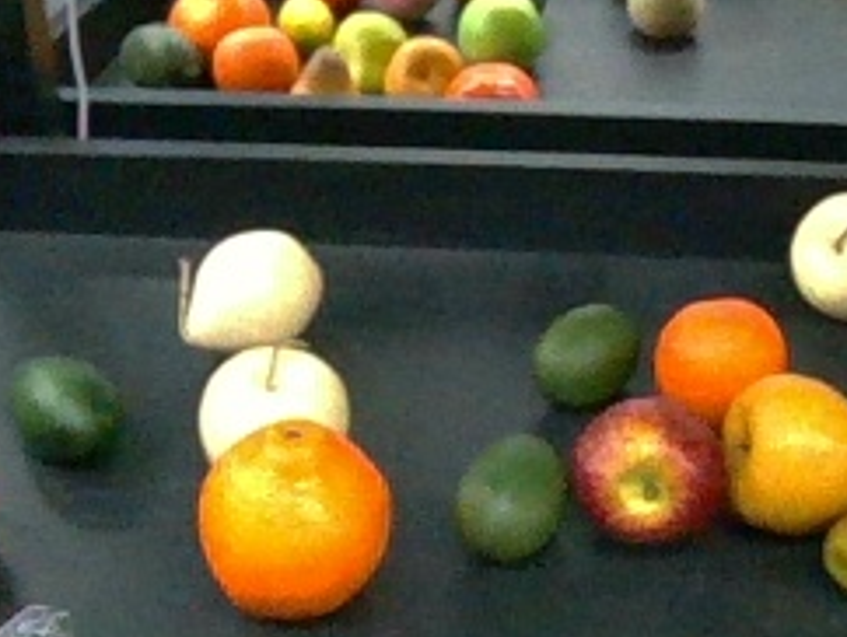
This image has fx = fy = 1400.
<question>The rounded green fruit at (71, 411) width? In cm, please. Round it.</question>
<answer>Approximately 6 cm</answer>
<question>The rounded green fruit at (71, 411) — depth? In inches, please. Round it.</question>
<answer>Approximately 32 in</answer>
